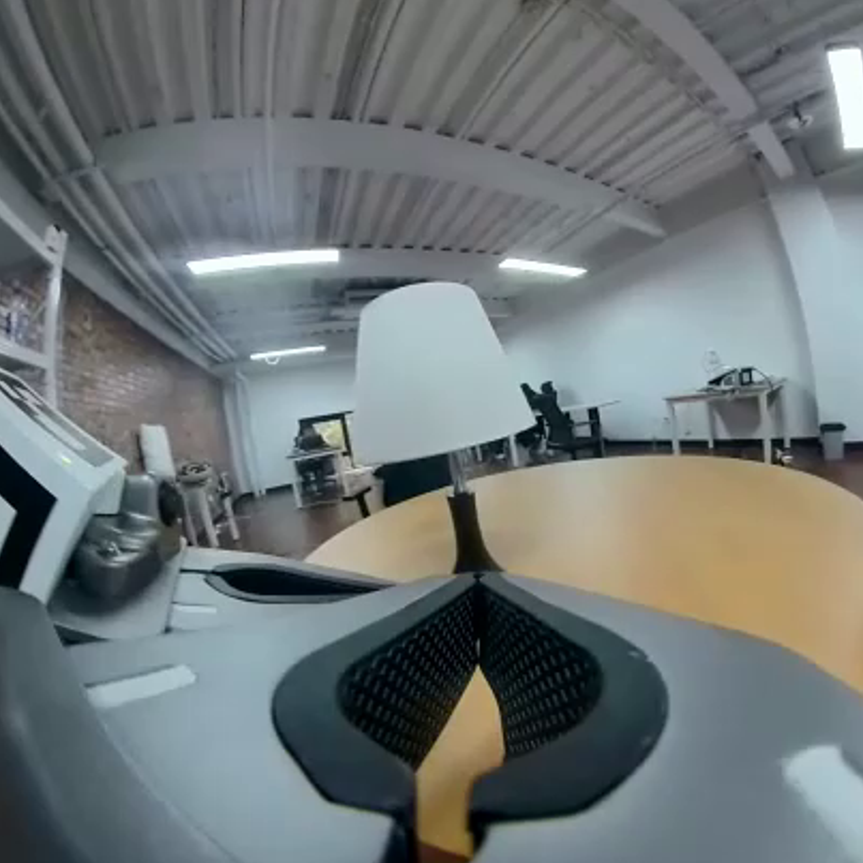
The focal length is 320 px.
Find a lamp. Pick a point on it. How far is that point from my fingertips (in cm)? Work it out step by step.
Where the fingertips would meet: at (458, 566), depth ≈ 10.7 cm
Lamp: at (433, 375), depth ≈ 29.7 cm
Forward = object depth − fingertip depth = 29.7 − 10.7 = 19.0 cm
Right of the fingertips ≈ -3.4 cm
Down from the fingertips ≈ -8.9 cm
Total distance = √(forward² + right² + down²) = √(19.0² + (-3.4)² + (-8.9)²) = 21.3 cm
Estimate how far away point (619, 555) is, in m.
0.412
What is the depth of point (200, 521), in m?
2.962
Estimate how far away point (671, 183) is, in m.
2.767
